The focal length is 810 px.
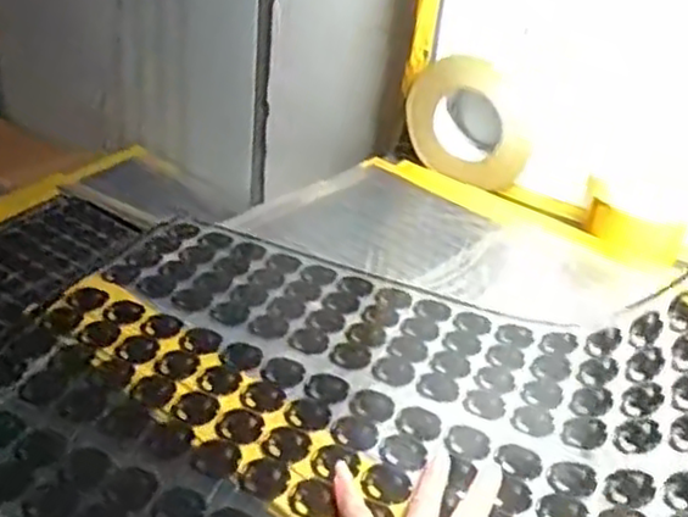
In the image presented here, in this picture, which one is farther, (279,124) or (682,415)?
(279,124)

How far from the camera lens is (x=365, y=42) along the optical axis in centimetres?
100.5

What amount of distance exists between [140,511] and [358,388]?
0.552 ft

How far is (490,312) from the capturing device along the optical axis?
0.666 metres

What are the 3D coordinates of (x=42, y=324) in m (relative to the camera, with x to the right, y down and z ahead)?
(-0.228, 0.050, 0.608)

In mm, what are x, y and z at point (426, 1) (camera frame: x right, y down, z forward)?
(87, -270, 855)

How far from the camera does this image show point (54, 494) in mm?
475

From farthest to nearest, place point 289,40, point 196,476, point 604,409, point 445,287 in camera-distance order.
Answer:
point 289,40 > point 445,287 > point 604,409 > point 196,476

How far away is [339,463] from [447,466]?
6.8cm

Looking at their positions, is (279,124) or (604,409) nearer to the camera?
(604,409)

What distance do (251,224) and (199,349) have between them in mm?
195

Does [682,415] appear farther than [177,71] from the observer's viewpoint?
No

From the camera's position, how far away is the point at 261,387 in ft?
1.811

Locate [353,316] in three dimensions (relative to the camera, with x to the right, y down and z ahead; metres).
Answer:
(0.008, 0.046, 0.639)

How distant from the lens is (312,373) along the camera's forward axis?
1.874 ft

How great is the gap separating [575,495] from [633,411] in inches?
3.14

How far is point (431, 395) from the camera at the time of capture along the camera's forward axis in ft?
1.853

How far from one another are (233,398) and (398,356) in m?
0.131

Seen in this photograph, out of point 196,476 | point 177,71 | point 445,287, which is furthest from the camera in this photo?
point 177,71

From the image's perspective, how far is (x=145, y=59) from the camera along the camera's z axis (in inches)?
49.71

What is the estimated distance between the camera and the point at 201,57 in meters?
1.245

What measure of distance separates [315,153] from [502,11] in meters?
0.324

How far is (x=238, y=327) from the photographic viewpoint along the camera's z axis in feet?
1.994
